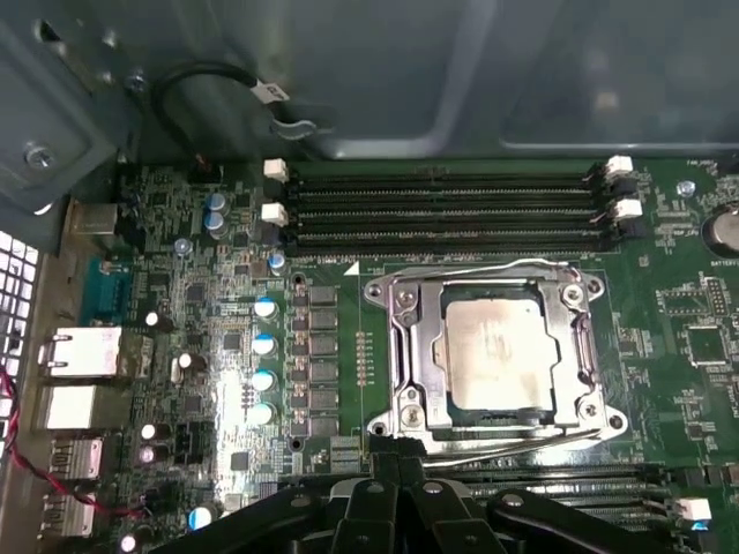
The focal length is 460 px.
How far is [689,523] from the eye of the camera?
15.9 centimetres

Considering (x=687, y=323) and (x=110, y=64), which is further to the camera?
(x=687, y=323)

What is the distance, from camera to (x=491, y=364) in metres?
0.181

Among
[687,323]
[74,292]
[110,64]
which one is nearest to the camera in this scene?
[110,64]

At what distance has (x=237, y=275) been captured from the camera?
0.197 m

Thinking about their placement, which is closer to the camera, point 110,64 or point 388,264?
point 110,64

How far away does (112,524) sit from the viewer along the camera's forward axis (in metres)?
0.162

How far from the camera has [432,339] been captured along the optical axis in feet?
0.604

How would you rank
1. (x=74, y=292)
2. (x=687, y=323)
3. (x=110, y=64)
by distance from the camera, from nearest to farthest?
1. (x=110, y=64)
2. (x=74, y=292)
3. (x=687, y=323)

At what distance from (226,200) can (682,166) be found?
0.706 feet

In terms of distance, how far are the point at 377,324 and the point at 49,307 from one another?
0.121 meters

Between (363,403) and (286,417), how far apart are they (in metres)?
0.031

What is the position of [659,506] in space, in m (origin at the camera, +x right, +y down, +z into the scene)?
(0.108, 0.082, 0.167)

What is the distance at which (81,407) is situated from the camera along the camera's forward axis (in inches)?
6.04

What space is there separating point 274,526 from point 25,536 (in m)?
0.108

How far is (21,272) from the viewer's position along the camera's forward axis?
14.9 cm

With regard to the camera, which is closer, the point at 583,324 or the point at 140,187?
the point at 583,324

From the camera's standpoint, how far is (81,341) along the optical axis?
0.158 meters

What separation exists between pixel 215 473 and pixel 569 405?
0.140 meters

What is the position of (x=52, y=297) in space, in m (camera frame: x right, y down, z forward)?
(-0.113, 0.005, 0.162)

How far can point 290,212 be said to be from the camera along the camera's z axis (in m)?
0.191

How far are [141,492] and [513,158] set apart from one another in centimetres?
21.1

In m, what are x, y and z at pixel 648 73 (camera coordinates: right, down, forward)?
(0.103, -0.077, 0.166)
